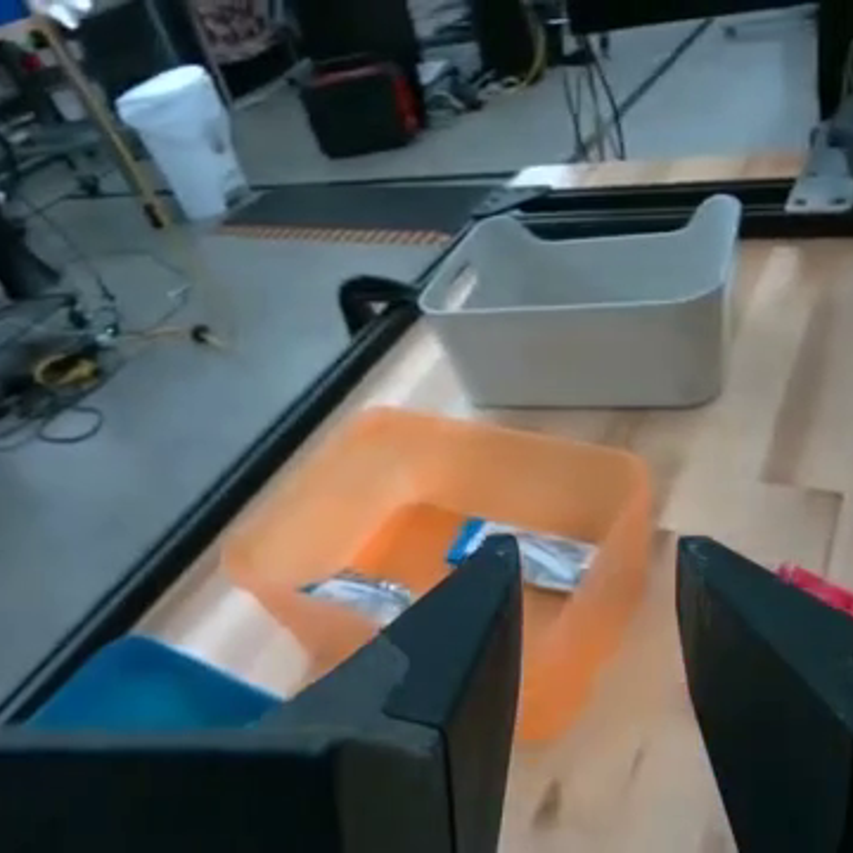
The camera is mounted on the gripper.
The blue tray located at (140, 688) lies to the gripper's left.
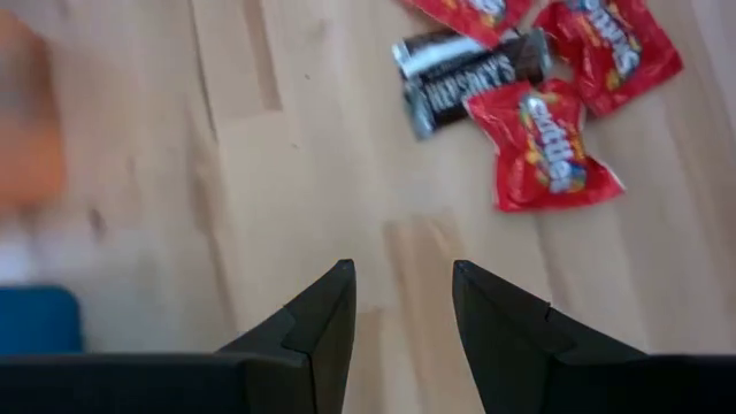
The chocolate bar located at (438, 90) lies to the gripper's right.
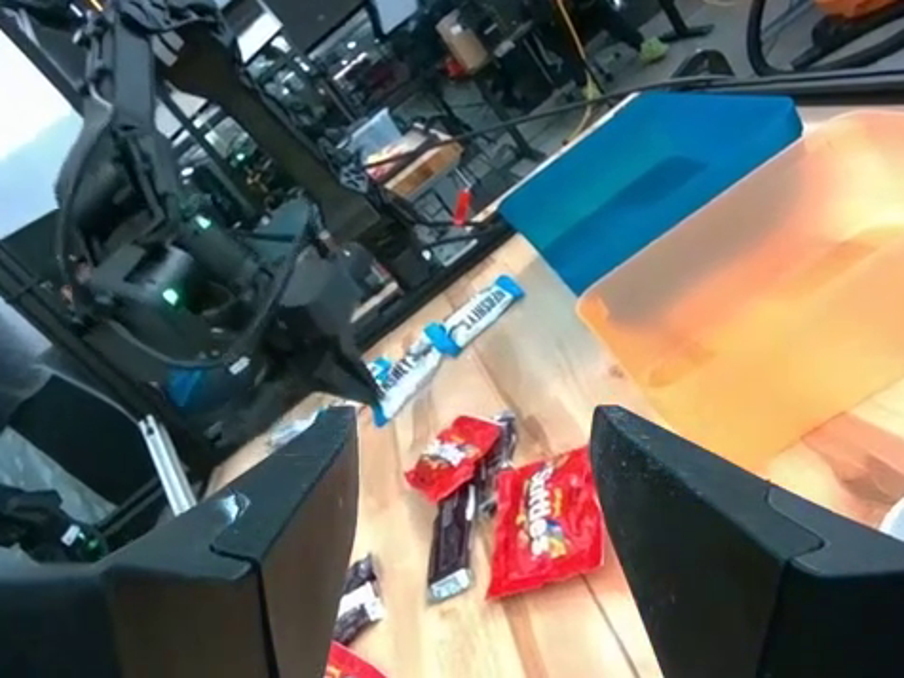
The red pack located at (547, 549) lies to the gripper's right.
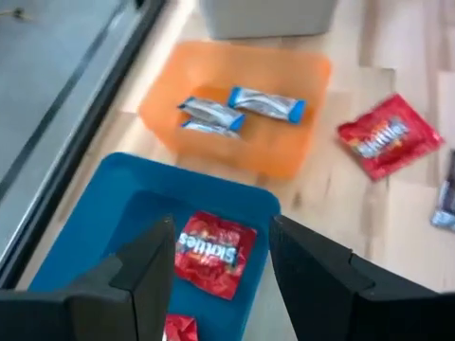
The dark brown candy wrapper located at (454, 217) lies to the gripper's right.
